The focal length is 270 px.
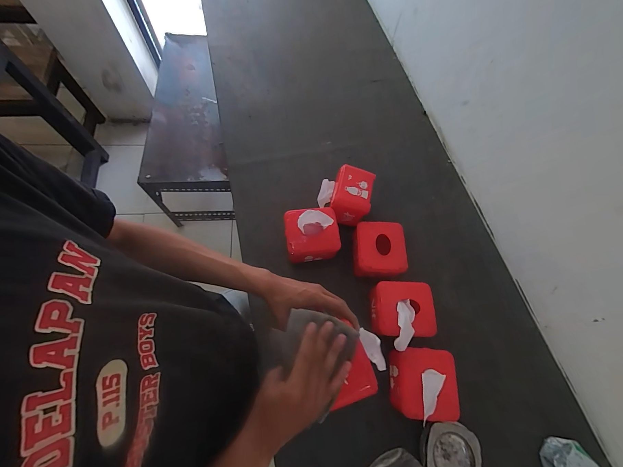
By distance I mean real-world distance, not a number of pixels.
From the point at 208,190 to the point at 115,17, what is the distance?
109.2cm

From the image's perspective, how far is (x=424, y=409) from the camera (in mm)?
491

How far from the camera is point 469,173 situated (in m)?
0.823

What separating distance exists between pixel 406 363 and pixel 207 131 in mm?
1227

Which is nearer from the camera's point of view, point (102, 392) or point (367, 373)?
point (102, 392)

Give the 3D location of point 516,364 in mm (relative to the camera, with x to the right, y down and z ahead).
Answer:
(466, 298, 615)

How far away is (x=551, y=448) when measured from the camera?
57.2 centimetres

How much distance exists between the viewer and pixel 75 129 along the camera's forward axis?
135.7cm

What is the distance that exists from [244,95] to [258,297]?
2.378ft

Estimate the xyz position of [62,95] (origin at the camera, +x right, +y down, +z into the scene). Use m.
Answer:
(-1.454, -0.808, 1.579)

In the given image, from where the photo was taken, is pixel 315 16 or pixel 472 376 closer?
pixel 472 376

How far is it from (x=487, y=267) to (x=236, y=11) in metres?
1.274

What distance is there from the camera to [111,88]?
61.73 inches

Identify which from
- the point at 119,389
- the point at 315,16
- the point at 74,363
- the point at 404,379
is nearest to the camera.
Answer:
the point at 74,363

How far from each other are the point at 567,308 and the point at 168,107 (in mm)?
1660

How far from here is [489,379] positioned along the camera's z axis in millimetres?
598

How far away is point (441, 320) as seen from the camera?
25.91 inches

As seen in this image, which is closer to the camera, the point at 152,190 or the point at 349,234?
the point at 349,234

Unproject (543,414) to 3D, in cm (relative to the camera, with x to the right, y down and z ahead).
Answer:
(51.6, 40.3, 60.1)

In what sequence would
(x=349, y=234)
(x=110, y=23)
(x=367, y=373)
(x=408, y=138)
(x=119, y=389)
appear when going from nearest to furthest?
(x=119, y=389) → (x=367, y=373) → (x=349, y=234) → (x=408, y=138) → (x=110, y=23)

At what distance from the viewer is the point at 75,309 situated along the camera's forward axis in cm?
20.5

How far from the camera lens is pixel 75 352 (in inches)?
7.86

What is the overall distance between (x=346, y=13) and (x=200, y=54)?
0.776 m
